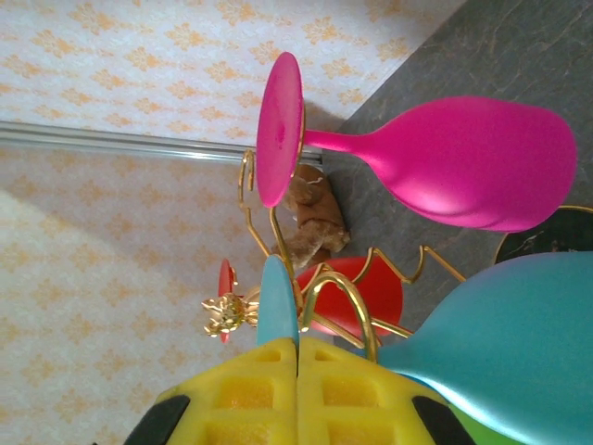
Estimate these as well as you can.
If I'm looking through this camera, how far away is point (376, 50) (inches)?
Roughly 22.6 in.
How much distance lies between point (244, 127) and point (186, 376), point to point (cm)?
About 55.4 cm, straight-line.
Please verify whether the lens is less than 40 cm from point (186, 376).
no
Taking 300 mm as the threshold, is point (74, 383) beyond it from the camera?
yes
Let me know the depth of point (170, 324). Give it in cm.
It's about 78.1 cm away.
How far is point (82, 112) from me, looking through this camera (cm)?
Around 71.2 cm.
